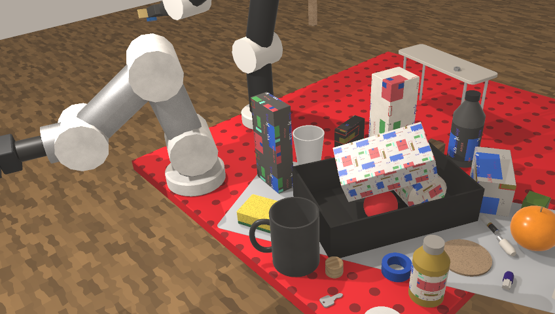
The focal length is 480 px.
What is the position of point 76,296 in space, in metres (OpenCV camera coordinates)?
(-0.713, 0.494, 1.719)

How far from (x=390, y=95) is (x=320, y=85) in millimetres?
515

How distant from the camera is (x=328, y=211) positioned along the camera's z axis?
95.6 cm

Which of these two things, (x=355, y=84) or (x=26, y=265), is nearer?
(x=355, y=84)

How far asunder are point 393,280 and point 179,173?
1.641 ft

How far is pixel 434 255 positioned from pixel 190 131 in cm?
52.4

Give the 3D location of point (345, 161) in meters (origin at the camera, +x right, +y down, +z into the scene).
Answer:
(0.124, 0.009, 0.885)

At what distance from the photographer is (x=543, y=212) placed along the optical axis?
81.2cm

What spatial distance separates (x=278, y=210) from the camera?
0.829 m

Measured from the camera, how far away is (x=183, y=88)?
950 mm

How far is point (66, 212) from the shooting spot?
2133mm

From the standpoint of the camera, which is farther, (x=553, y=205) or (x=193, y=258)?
(x=193, y=258)

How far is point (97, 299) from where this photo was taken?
5.571 feet

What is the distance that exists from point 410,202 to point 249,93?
52.3 cm

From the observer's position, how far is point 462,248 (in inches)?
33.37

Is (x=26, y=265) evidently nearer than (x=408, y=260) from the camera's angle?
No

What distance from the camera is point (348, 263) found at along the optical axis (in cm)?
83.8
